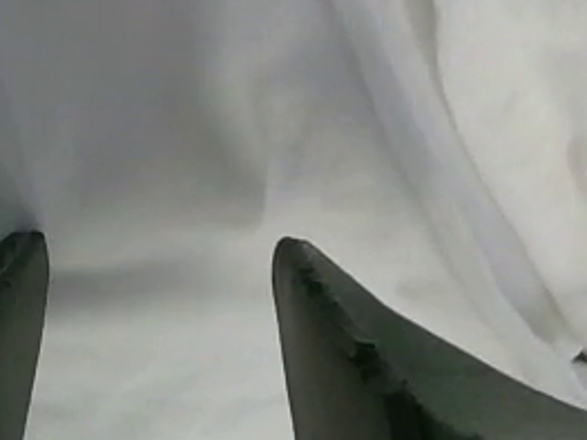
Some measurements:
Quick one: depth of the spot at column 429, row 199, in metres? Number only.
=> 0.182
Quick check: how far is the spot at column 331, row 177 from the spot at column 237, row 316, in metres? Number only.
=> 0.035
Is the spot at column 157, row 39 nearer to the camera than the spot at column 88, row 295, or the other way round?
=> spot at column 157, row 39
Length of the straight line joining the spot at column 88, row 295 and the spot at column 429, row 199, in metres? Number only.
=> 0.071
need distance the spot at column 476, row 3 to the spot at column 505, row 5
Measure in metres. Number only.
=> 0.007
